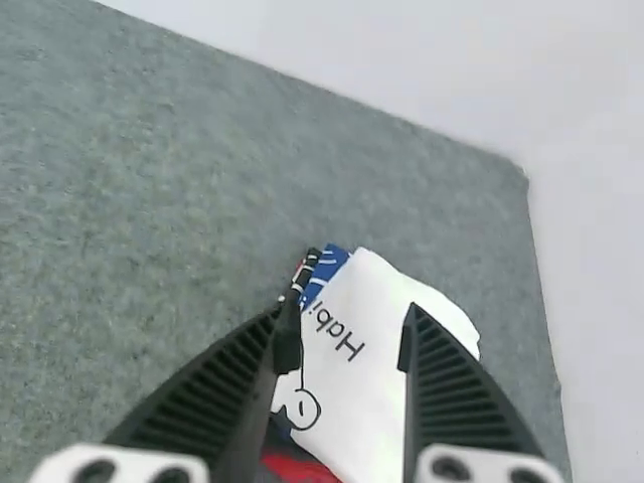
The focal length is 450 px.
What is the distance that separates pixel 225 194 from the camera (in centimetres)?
42.4

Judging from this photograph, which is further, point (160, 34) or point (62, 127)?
point (160, 34)

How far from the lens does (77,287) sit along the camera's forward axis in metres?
0.340

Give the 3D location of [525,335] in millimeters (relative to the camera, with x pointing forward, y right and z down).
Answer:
(523, 222, 108)

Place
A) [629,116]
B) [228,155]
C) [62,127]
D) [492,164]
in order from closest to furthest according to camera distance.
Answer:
[62,127] → [228,155] → [629,116] → [492,164]

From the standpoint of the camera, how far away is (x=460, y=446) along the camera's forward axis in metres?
0.082

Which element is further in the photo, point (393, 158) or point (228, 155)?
point (393, 158)

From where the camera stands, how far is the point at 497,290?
1.741 feet

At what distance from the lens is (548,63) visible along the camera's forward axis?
48.7 cm

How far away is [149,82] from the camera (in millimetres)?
433

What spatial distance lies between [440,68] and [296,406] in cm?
38.4

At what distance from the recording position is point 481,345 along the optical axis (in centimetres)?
48.9

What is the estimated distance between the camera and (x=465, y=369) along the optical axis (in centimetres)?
10.2

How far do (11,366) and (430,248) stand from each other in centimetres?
39.3

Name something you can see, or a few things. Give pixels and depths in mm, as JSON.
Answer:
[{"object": "white shirt", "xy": [377, 386], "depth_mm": 342}]

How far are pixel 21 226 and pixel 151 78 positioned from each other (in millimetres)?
184

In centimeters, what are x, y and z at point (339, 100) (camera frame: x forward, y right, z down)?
(53.7, 0.9, -16.8)

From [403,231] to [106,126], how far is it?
308 mm
